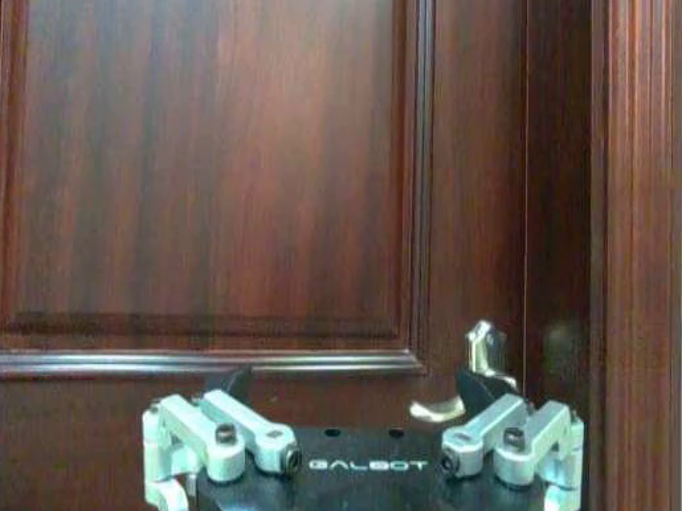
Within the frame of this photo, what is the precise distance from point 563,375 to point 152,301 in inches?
15.73

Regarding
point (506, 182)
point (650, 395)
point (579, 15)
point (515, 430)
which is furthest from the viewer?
point (506, 182)

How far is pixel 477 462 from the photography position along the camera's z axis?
0.13m

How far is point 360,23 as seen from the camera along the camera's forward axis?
455 millimetres

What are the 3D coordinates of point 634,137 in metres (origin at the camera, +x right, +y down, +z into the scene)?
(0.263, -0.080, 0.387)

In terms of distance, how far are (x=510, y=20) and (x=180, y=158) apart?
14.85 inches

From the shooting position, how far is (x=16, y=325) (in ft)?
1.28

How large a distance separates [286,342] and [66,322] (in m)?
0.20

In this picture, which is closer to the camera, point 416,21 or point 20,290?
point 20,290

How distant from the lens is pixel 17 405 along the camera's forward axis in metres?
0.38

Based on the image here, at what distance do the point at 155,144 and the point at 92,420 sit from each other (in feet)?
0.66

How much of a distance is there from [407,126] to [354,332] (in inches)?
6.85

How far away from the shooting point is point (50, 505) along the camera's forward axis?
38.7 centimetres

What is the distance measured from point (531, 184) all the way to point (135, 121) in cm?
41.3

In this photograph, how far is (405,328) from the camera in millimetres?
459

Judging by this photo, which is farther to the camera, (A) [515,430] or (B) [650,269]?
(B) [650,269]

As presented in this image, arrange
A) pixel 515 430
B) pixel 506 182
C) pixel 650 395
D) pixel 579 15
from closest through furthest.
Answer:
pixel 515 430 → pixel 650 395 → pixel 579 15 → pixel 506 182

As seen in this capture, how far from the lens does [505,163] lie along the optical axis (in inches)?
18.93

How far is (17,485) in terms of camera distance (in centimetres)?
38.3

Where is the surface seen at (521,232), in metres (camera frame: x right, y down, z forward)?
(0.199, -0.020, 0.481)

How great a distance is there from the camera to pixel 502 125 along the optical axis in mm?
481

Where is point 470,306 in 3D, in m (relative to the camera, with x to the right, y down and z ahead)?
(0.140, 0.040, 0.471)
